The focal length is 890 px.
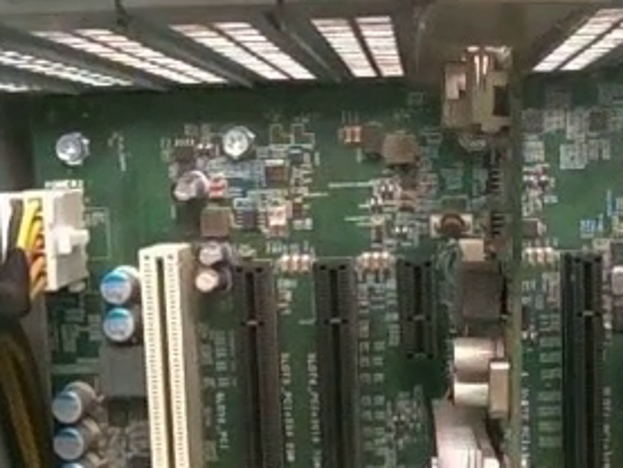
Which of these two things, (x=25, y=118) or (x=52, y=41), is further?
(x=25, y=118)

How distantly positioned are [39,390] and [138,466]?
0.03 meters

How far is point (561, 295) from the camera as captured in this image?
0.22 metres

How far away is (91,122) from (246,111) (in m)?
0.04

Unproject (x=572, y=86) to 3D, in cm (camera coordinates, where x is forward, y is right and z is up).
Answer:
(21.4, 6.5, 3.7)

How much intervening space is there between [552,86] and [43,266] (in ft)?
0.42

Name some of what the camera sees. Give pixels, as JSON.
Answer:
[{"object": "gpu", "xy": [471, 439]}]

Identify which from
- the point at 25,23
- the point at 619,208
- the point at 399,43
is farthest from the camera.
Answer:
the point at 619,208

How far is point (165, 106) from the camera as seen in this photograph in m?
0.23

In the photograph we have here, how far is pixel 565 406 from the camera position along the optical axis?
217 mm

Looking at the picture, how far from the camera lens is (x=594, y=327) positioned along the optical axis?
20.9cm

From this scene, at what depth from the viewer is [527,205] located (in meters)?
0.22

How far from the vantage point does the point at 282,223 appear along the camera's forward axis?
22.5 centimetres

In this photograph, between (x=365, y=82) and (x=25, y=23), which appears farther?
(x=365, y=82)

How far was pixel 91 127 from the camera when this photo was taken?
9.06 inches

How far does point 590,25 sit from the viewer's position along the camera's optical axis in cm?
13.6

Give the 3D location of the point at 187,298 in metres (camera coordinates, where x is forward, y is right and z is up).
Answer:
(0.221, -0.029, -0.016)

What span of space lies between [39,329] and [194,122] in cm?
6.5
